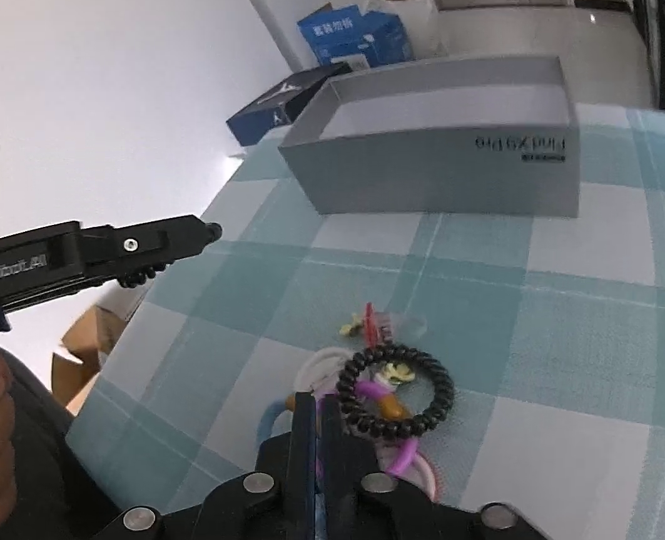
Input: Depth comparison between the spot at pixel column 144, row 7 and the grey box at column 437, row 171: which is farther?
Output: the spot at pixel column 144, row 7
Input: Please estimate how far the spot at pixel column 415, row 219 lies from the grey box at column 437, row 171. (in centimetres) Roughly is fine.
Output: approx. 4 cm
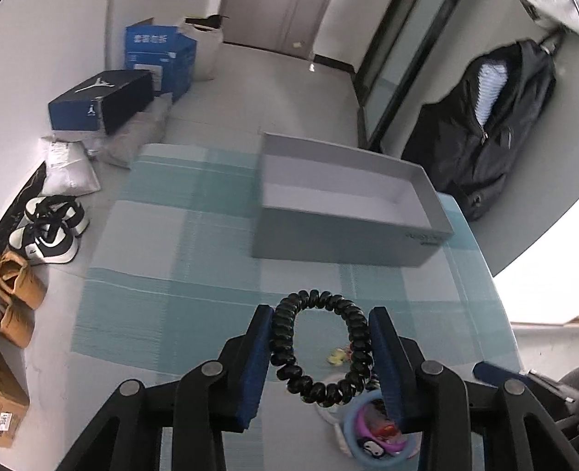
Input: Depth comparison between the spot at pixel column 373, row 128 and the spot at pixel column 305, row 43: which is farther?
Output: the spot at pixel column 305, row 43
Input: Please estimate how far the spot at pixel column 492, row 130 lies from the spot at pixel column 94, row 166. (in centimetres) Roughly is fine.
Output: approx. 111 cm
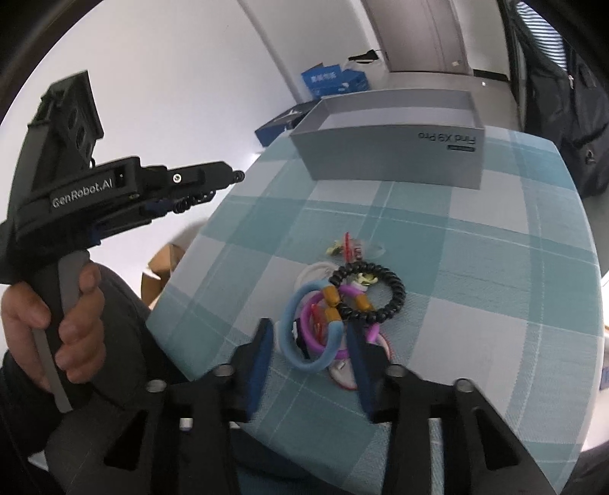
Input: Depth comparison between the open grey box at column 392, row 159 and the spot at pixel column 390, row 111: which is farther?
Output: the spot at pixel column 390, row 111
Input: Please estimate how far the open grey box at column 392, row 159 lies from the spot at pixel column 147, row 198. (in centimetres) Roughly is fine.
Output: approx. 19 cm
